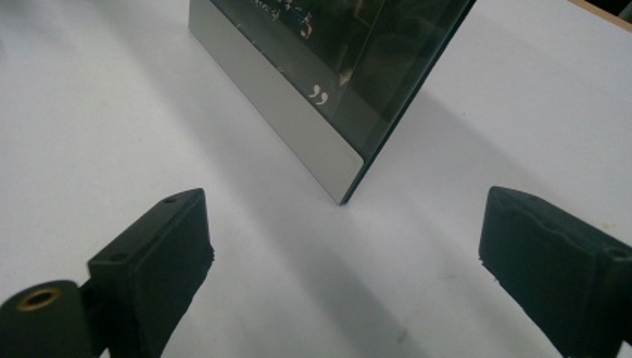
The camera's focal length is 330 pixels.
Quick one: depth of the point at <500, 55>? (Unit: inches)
About 9.7 in.
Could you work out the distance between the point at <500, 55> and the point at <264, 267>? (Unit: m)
The distance is about 0.238 m.
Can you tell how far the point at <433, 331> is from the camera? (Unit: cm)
The point at <433, 331> sits about 12.2 cm away.
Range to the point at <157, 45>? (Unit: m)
It's roughly 0.195 m from the lens.
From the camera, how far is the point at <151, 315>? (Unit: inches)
2.4 in, roughly.
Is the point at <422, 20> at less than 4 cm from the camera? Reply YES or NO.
NO
